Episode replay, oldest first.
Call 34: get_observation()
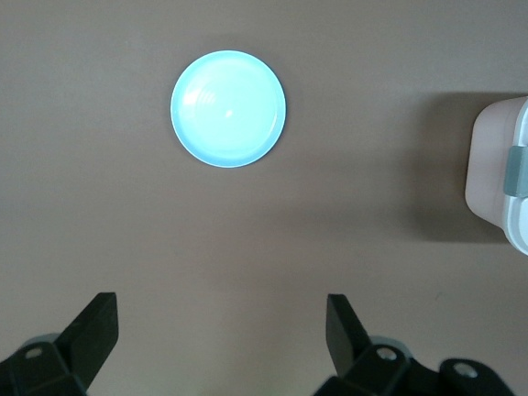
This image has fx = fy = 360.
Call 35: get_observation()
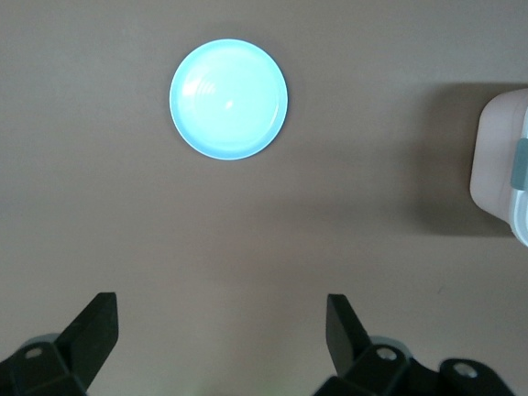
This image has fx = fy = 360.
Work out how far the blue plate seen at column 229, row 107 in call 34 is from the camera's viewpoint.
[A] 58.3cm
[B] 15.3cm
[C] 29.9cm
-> A
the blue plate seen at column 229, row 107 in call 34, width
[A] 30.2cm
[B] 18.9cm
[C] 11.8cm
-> B
